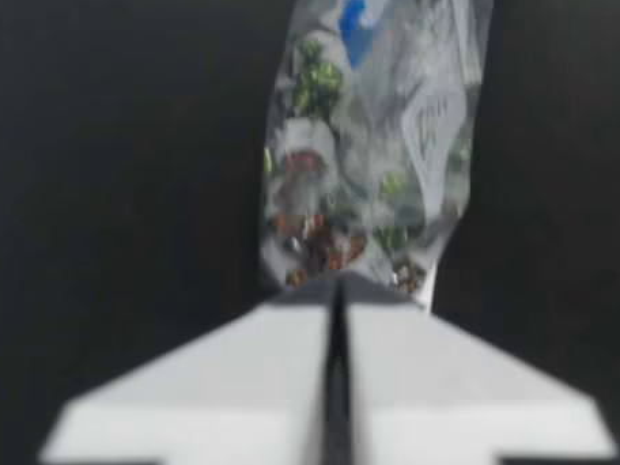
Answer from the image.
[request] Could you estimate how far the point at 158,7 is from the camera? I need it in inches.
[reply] 15.1 inches
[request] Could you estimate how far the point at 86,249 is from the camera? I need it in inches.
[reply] 12.1 inches
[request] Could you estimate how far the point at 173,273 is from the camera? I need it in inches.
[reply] 12.0 inches
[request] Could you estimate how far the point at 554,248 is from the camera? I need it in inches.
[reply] 13.0 inches
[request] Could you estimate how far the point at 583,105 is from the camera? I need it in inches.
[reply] 14.9 inches
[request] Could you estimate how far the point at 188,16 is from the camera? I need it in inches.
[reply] 15.1 inches
